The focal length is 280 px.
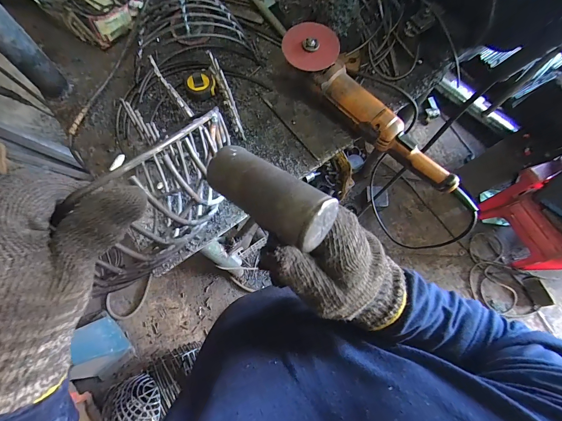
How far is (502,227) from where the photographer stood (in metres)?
1.320

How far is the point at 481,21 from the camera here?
0.504m

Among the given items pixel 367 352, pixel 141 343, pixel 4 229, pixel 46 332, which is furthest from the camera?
pixel 141 343

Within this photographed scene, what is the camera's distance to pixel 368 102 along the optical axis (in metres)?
0.490

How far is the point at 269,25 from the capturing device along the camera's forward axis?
2.009ft

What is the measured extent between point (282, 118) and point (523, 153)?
1167mm

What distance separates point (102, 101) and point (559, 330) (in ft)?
6.253

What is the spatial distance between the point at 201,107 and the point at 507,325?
1.869 feet

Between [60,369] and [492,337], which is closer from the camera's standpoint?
[60,369]

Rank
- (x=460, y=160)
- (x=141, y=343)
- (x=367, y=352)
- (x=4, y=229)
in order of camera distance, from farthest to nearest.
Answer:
1. (x=460, y=160)
2. (x=141, y=343)
3. (x=367, y=352)
4. (x=4, y=229)

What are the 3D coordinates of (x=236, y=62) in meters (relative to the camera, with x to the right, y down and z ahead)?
(-0.093, -0.309, 0.590)

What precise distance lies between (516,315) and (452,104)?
106.8cm

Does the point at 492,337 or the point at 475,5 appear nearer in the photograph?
the point at 492,337

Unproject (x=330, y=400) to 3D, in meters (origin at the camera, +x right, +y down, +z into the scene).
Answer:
(0.038, 0.146, 0.216)

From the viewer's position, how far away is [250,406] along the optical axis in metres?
0.220

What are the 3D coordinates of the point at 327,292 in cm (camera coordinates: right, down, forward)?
(3.5, 6.2, 21.3)

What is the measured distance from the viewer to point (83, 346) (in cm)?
104.7

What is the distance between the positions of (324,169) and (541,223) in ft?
3.014

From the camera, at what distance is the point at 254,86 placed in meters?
0.575

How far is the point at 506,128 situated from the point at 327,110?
4.528ft

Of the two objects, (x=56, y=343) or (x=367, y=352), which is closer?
(x=56, y=343)

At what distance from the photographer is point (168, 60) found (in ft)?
1.933

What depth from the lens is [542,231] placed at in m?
1.166
